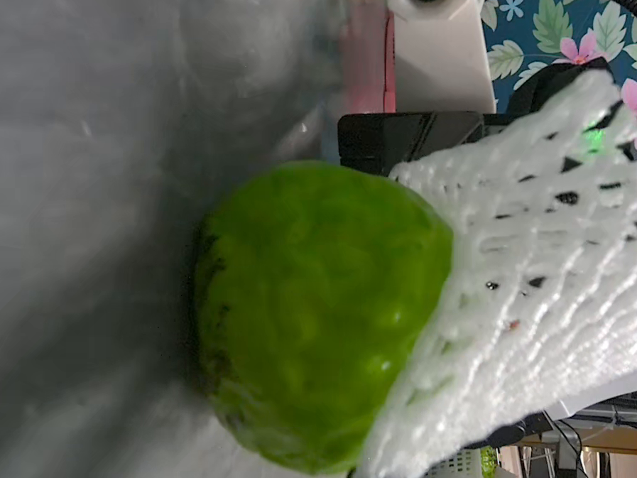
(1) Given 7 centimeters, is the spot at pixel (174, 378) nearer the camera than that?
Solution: no
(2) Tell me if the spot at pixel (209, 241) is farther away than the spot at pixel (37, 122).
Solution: yes
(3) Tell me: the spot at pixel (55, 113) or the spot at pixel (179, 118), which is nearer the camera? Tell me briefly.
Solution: The spot at pixel (55, 113) is nearer.
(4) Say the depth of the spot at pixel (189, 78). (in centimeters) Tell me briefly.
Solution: Depth: 11.7 centimeters.
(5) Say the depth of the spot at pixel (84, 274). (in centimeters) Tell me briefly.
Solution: Close to 8.9 centimeters.
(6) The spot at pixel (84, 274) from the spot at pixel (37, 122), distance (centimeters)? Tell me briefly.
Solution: About 2.5 centimeters apart.
